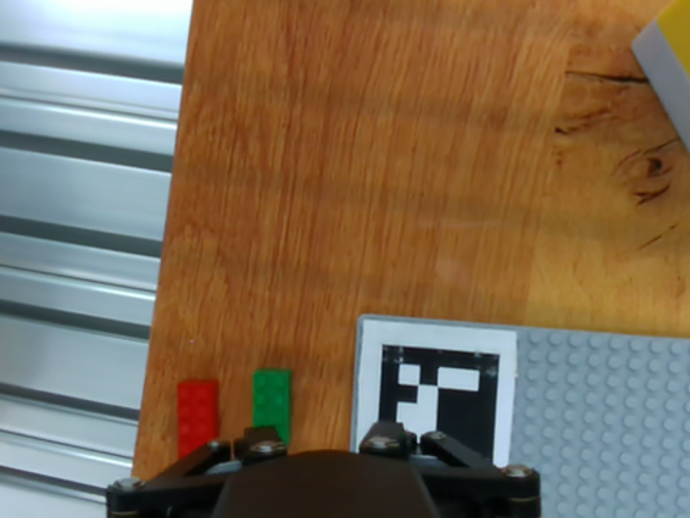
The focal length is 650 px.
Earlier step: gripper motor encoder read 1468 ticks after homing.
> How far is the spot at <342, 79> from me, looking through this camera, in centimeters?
28
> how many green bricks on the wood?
one
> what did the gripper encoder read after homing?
1468 ticks
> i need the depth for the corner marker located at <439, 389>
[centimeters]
28
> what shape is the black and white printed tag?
square
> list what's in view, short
wooden table, toy bricks, studded grey baseplate, black-and-white marker, metal slats, gripper, partial yellow and grey object
